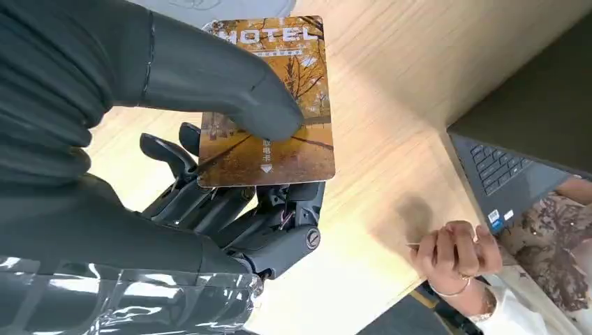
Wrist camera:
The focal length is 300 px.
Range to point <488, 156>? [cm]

35.8 centimeters

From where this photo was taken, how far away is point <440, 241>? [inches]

14.0 inches

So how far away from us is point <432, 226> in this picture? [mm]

416 millimeters

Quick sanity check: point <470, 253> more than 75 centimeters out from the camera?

nope

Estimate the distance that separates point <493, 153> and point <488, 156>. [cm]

0.7 centimeters

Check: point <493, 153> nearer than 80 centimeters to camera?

yep

